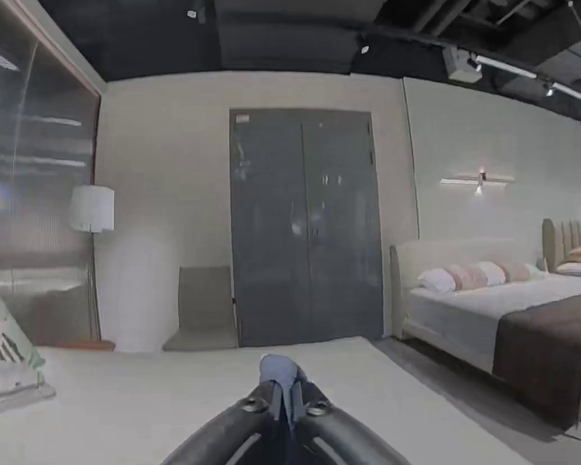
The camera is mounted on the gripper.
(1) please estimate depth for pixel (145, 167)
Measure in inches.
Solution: 112.4 inches
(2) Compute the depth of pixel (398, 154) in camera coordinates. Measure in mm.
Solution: 3183 millimeters
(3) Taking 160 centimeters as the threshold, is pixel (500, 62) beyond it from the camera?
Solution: yes
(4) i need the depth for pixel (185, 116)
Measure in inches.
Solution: 115.5 inches
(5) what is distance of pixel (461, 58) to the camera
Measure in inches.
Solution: 124.8 inches
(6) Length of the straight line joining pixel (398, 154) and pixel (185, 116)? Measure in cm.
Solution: 220.0 centimeters
